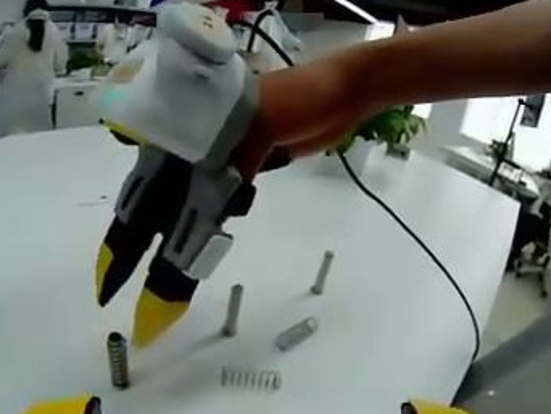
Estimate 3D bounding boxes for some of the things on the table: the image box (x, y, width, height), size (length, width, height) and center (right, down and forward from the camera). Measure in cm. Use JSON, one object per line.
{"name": "metal spring", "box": [106, 332, 23, 56], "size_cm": [1.5, 1.4, 5.4], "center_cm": [-12.1, 12.0, 22.4]}

